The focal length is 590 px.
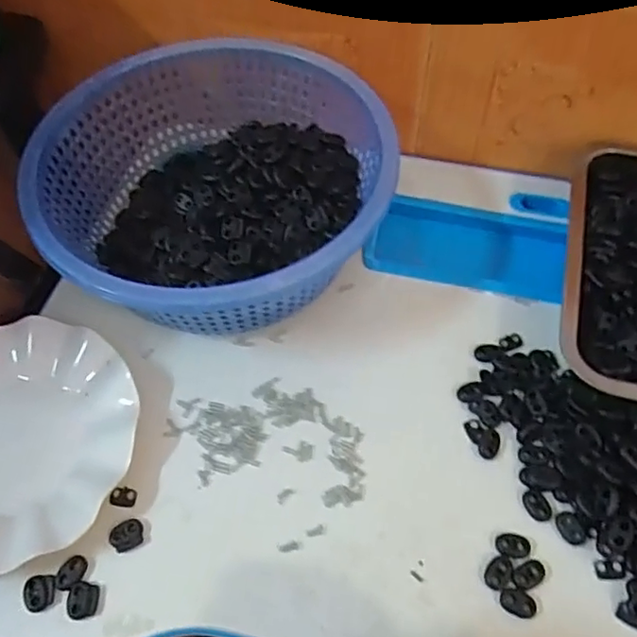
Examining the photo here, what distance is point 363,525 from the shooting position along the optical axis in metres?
0.39

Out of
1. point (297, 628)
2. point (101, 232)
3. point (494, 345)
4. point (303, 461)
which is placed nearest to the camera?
point (297, 628)

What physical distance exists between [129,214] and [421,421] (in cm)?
31.5

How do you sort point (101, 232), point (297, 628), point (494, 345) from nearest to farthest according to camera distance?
point (297, 628)
point (494, 345)
point (101, 232)

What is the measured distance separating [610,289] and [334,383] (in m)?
0.22

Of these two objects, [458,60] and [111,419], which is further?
[458,60]

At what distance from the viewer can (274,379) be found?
454mm

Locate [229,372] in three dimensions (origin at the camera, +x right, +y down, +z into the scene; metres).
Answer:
(-0.070, 0.042, 0.459)

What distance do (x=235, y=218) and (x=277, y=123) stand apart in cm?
14.0

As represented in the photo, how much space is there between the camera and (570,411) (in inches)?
16.27

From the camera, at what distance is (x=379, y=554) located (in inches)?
15.09

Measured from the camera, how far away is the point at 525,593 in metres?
0.37

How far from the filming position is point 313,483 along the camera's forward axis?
408mm

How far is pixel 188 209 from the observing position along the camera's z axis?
0.50m

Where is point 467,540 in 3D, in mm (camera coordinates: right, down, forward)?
(97, 145, 385)

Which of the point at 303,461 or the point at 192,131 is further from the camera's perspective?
the point at 192,131

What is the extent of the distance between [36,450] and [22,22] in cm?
38.9

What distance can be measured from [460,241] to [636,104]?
17.7 centimetres

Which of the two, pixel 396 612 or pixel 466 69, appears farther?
pixel 466 69

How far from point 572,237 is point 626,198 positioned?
6.0 centimetres

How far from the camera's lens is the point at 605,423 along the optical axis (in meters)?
0.40

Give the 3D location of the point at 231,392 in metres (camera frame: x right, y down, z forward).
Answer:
(-0.067, 0.057, 0.449)

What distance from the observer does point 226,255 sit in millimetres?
447
